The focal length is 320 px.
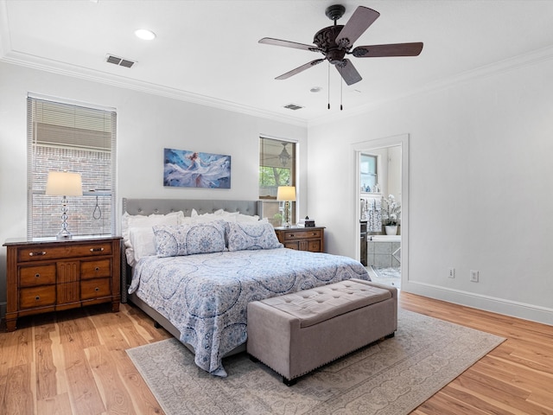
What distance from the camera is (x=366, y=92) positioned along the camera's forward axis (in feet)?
14.5

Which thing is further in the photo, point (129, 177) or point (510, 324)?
point (129, 177)

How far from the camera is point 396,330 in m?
2.99

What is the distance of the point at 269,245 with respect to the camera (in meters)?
4.08

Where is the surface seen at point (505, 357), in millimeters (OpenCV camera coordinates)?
(1803, 1183, 2564)

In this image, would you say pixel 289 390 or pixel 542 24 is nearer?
pixel 289 390

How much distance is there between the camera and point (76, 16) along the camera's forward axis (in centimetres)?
267

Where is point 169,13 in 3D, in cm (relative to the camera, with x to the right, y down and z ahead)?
(-86, -156, 262)

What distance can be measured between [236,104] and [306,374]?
12.9ft

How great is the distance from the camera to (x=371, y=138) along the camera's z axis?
4914mm

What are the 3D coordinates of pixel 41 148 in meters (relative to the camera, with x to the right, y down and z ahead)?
(-2.62, -0.66, 3.62)

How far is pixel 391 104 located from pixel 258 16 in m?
2.65

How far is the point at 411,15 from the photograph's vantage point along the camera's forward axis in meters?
2.62

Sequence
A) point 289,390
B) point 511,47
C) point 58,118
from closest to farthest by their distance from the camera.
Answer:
point 289,390 < point 511,47 < point 58,118

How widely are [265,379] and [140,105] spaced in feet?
11.7

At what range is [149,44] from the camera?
10.2ft

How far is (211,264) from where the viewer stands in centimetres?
303

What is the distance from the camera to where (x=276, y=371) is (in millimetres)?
2174

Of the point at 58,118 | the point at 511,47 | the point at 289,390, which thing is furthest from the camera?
the point at 58,118

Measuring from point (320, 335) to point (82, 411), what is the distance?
149 cm

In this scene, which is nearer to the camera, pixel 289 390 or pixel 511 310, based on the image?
pixel 289 390

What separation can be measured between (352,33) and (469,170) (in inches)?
97.1

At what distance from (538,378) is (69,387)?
3175mm
